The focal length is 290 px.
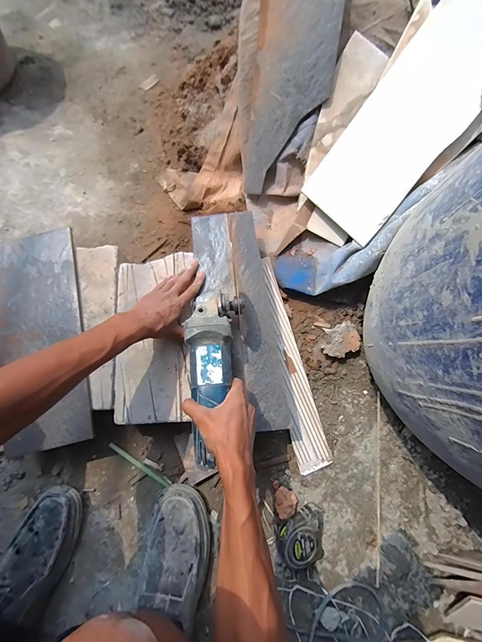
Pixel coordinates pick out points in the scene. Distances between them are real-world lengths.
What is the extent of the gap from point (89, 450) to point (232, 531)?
35.1cm

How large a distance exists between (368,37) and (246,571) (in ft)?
2.64

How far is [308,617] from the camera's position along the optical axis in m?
0.45

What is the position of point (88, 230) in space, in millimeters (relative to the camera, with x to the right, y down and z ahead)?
(-347, -208, 661)

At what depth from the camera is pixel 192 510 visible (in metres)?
0.47

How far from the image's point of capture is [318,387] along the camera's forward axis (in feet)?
1.80

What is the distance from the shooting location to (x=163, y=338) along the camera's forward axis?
511 millimetres

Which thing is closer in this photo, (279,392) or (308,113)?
(279,392)

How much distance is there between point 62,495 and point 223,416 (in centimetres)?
33.8

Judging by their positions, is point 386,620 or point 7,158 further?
point 7,158

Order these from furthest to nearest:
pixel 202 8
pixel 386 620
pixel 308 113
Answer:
pixel 202 8, pixel 308 113, pixel 386 620

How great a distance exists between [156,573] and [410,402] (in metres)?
0.43

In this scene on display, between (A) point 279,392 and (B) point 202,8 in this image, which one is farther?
(B) point 202,8

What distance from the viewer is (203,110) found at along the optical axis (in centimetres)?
65.5

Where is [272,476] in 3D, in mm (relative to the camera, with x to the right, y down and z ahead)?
(55, 278, 516)

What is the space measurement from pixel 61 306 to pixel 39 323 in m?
0.05

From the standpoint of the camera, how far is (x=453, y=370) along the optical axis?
0.26 m

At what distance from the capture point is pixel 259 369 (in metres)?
0.49

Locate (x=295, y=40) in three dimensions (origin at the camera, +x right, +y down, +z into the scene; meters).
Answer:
(0.095, -0.488, 0.503)

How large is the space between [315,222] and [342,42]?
0.981ft

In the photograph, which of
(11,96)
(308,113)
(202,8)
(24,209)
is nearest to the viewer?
(308,113)

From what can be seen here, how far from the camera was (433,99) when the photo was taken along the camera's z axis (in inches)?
18.00

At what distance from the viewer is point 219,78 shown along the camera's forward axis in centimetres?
59.9
